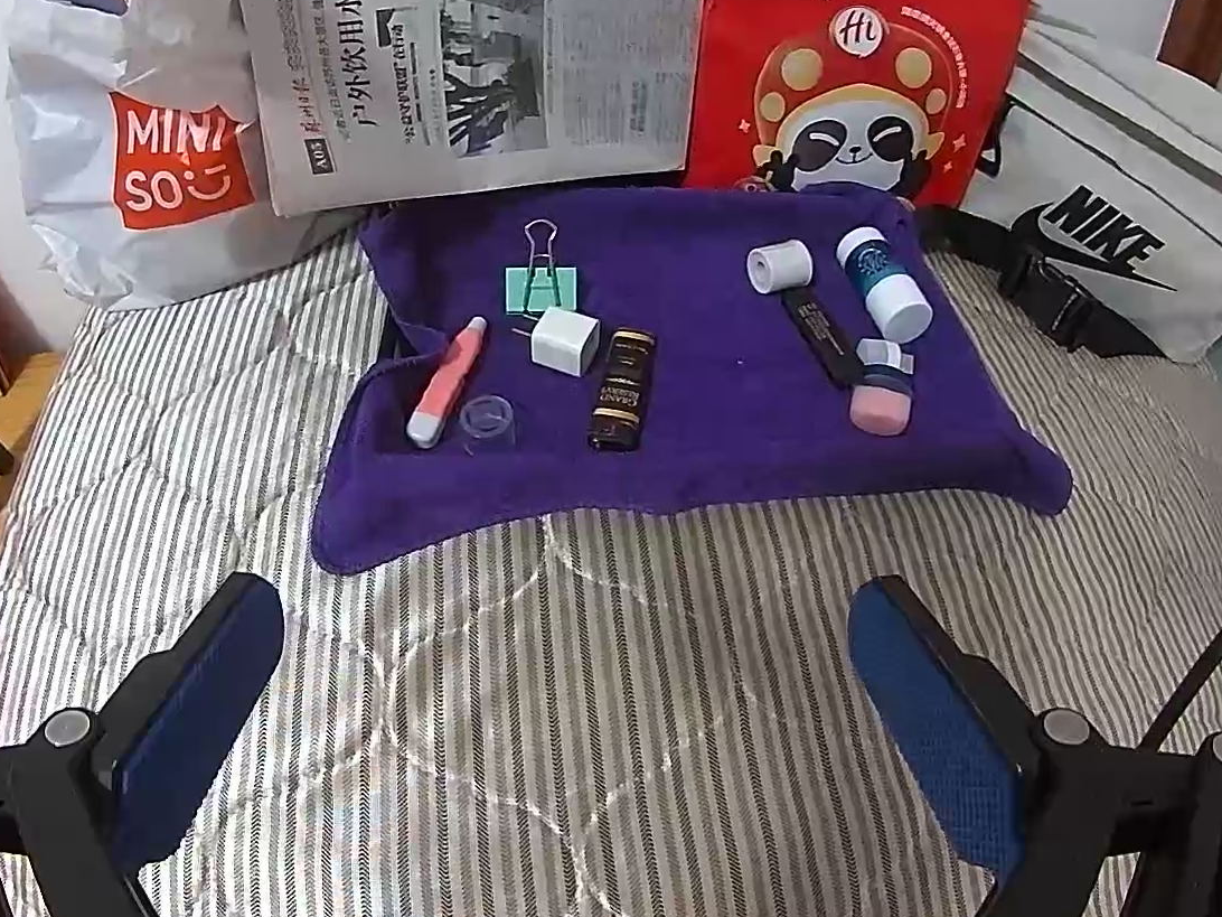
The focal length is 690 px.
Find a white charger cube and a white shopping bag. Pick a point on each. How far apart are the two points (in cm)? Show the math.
White charger cube: pixel (564, 342), depth ≈ 35.7 cm
White shopping bag: pixel (131, 134), depth ≈ 31.4 cm
Difference in the image plane ≈ 27.2 cm
Depth difference = 35.7 - 31.4 = 4.3 cm
Straight-line distance = √(difference in the image plane² + depth difference²) = √(27.2² + 4.3²) = 27.5 cm
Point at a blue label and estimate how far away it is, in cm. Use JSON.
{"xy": [883, 280], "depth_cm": 38.4}
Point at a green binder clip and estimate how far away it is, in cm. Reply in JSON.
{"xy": [542, 282], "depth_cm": 39.7}
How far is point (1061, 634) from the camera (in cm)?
26.8
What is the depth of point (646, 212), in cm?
43.3
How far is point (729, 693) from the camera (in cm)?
26.5
